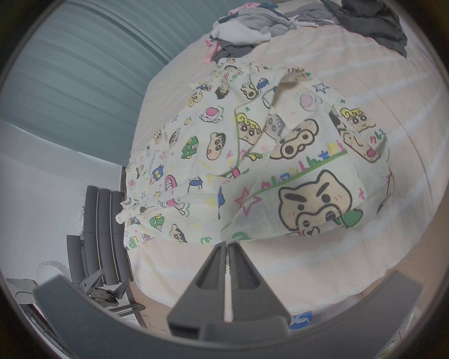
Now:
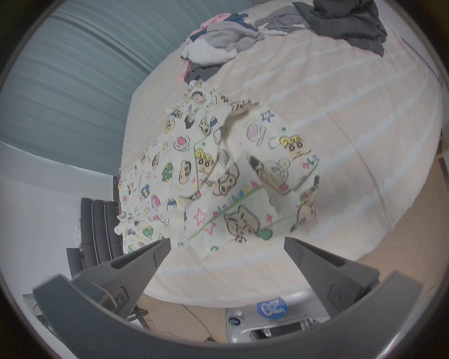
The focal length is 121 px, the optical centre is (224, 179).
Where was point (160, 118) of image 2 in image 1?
[182, 96]
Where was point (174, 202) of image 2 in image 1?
[199, 182]
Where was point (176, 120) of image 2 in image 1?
[204, 93]
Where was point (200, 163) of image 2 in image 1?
[244, 129]
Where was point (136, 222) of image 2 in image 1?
[142, 209]
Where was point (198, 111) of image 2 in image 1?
[238, 77]
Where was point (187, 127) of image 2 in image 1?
[219, 97]
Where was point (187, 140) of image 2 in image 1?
[220, 110]
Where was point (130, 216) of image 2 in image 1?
[135, 203]
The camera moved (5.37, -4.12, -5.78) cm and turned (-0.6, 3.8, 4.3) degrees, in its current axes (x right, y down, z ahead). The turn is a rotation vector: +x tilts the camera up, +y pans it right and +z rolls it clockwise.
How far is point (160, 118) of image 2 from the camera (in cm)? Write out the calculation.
Same point in image 1: (182, 96)
Lens distortion: too large to triangulate
Estimated depth ≈ 37.8 cm
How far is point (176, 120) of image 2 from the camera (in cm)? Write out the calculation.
Same point in image 1: (204, 93)
Lens distortion: too large to triangulate
Estimated depth ≈ 29.9 cm
